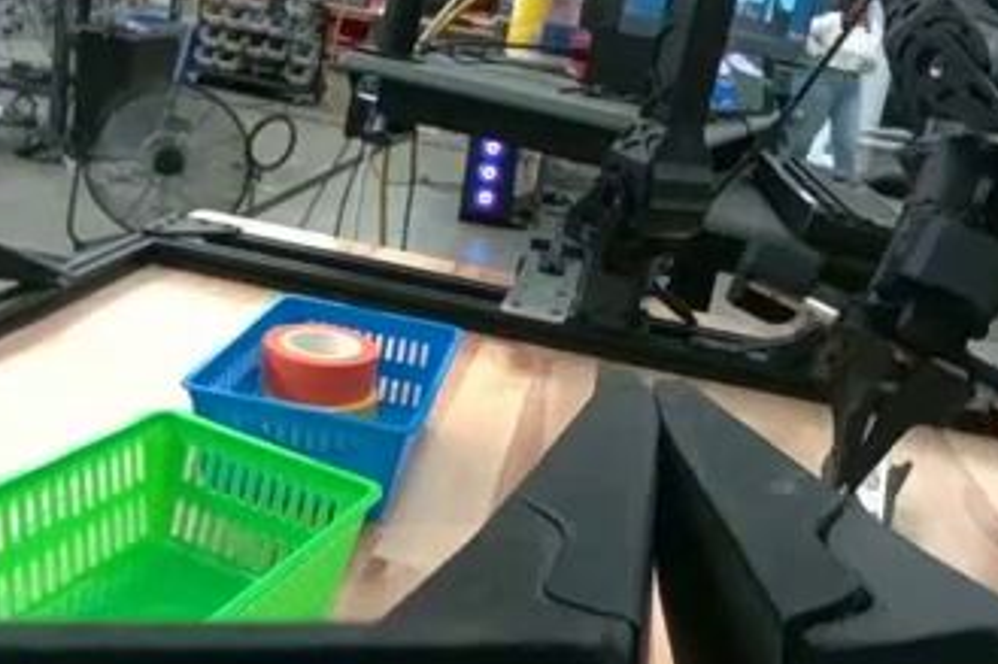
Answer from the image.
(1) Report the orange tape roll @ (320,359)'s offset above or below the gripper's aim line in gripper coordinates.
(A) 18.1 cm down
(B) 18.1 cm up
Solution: (A) 18.1 cm down
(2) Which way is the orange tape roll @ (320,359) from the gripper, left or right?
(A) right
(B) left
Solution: (B) left
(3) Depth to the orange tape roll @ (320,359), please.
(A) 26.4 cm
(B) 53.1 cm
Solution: (B) 53.1 cm
